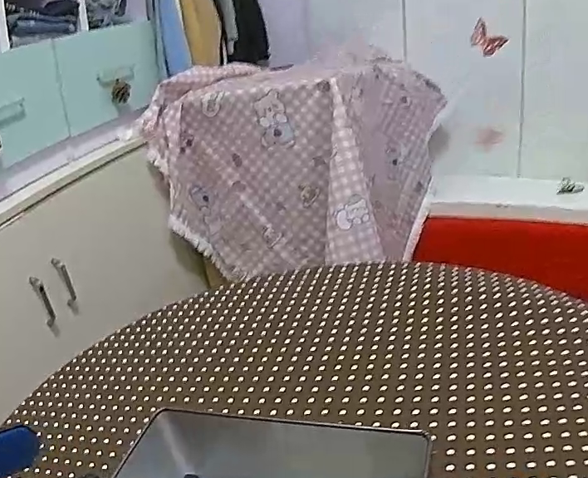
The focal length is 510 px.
Euclidean distance point x=125, y=381 to point x=152, y=284 (m): 0.84
Euclidean distance point x=413, y=214 to point x=281, y=293 (m): 1.05
Euclidean distance point x=444, y=50 to point x=384, y=386 (m): 1.51
nearer of point x=281, y=293 and point x=125, y=381: point x=125, y=381
point x=152, y=284-to-point x=458, y=71 depth gap (m): 0.38
